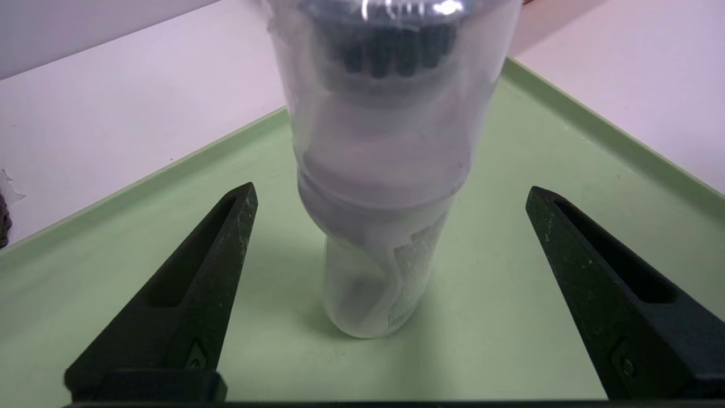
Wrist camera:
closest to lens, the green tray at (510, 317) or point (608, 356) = point (608, 356)
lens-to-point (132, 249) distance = 7.6 inches
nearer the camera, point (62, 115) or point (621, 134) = point (621, 134)
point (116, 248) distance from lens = 7.6 inches
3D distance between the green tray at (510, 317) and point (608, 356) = 3.7 inches
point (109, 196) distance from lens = 8.0 inches
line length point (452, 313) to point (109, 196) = 7.7 inches
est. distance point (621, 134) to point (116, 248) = 11.6 inches
